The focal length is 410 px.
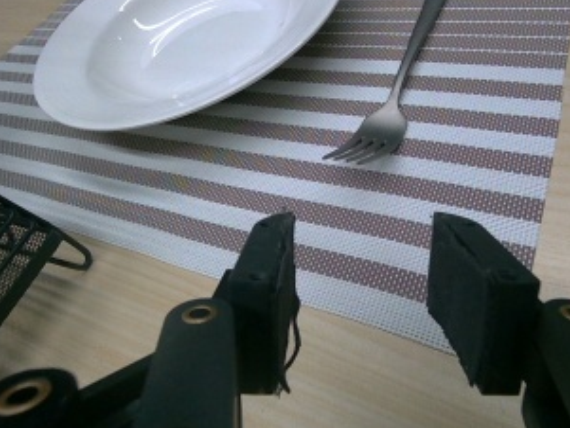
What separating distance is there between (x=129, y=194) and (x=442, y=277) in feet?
0.641

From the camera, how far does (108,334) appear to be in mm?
192

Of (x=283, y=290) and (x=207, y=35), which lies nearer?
(x=283, y=290)

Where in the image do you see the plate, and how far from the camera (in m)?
[173,42], 0.307 m

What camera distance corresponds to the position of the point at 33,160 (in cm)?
29.0

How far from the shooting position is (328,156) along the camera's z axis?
6.98 inches

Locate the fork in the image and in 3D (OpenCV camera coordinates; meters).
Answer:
(387, 124), at (0.051, -0.045, 0.202)

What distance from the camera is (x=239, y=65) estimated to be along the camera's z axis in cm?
26.4

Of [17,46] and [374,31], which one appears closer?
[374,31]

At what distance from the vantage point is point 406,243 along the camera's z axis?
0.546ft

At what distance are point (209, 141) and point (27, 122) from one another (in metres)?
0.166

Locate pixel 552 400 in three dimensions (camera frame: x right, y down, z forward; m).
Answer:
(0.042, 0.029, 0.060)

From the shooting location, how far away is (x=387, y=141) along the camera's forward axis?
0.195m

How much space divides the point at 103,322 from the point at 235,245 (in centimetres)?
7.0

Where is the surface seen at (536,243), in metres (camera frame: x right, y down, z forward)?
(0.097, 0.011, 0.148)

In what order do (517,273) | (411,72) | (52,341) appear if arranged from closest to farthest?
1. (517,273)
2. (52,341)
3. (411,72)

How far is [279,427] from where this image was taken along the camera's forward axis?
0.145 metres

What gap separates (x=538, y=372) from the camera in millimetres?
64

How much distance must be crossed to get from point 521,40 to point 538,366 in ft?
0.670
